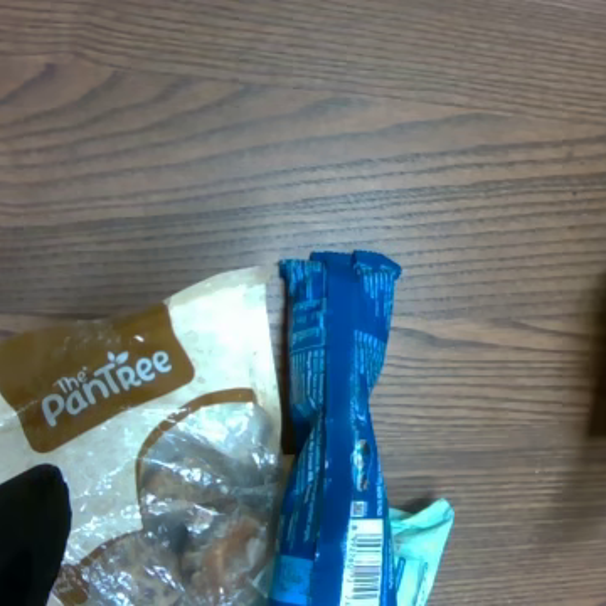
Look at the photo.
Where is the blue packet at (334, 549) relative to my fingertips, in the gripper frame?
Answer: 0.5 centimetres to the left, 10.6 centimetres down and 7.8 centimetres forward.
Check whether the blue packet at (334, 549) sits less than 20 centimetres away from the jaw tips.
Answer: Yes.
